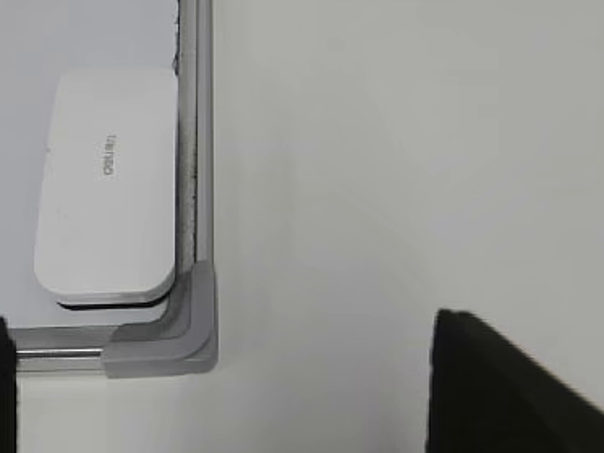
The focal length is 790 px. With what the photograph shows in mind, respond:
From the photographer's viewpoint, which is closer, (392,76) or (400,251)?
(400,251)

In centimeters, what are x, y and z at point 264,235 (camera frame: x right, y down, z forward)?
(-1.8, 0.4, 37.9)

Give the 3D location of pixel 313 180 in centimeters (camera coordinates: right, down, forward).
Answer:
(0.6, -2.3, 39.7)

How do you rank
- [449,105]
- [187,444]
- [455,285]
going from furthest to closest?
[449,105] → [455,285] → [187,444]

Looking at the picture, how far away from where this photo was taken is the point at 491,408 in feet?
0.329

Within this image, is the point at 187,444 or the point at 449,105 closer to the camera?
the point at 187,444

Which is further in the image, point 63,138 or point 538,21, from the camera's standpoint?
point 538,21

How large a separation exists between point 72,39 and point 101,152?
96 mm

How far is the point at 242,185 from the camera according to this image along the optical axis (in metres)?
0.394

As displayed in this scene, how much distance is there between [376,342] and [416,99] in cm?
14.3

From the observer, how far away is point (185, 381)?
1.110ft

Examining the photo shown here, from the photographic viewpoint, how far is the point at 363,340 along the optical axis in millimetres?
352

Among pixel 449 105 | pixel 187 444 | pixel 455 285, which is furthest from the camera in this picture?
pixel 449 105

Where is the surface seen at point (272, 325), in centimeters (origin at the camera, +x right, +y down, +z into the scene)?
(-1.3, 4.4, 35.4)

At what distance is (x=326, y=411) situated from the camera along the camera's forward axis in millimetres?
334

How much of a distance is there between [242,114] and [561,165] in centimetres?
16.2

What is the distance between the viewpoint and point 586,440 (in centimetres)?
8.8

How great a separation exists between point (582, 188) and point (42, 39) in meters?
0.296

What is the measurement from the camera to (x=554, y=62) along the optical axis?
1.460ft

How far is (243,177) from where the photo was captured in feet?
1.303

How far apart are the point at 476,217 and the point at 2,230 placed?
8.91 inches

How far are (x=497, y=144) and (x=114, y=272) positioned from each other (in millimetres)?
204

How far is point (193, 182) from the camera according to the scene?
385 mm
